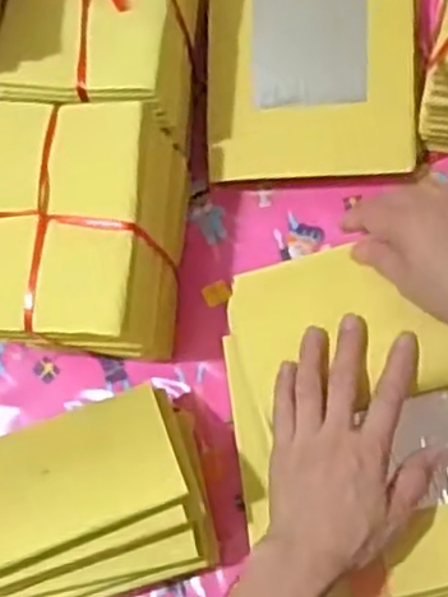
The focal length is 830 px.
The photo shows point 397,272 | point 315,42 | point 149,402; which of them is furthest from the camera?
point 315,42

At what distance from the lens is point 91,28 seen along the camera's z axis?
602mm

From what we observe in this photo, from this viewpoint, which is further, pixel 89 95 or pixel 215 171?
pixel 215 171

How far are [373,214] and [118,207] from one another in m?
0.172

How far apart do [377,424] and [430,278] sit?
0.311ft

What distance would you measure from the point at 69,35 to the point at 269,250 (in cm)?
22.4

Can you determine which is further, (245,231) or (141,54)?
(245,231)

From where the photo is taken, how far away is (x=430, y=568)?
20.73 inches

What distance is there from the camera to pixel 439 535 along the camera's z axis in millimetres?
534

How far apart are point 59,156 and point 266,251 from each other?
192mm

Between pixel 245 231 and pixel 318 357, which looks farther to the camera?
pixel 245 231

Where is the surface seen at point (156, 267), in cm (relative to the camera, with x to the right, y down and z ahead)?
(-5.0, -2.2, 62.0)

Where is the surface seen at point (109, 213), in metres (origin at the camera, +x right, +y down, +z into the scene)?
(-0.079, -0.057, 0.578)

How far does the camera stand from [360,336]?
548 mm

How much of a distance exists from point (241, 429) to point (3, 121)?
28.4 cm

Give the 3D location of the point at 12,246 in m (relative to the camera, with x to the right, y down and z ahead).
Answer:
(-0.148, -0.035, 0.586)

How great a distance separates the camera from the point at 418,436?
1.841 feet

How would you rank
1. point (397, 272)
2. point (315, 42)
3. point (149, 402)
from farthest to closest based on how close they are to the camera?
point (315, 42) → point (149, 402) → point (397, 272)

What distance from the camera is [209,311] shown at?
69.5 cm

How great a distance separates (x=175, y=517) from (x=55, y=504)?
85 mm

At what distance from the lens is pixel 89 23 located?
0.603m

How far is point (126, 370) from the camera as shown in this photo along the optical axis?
0.682 m

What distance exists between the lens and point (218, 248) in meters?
0.703
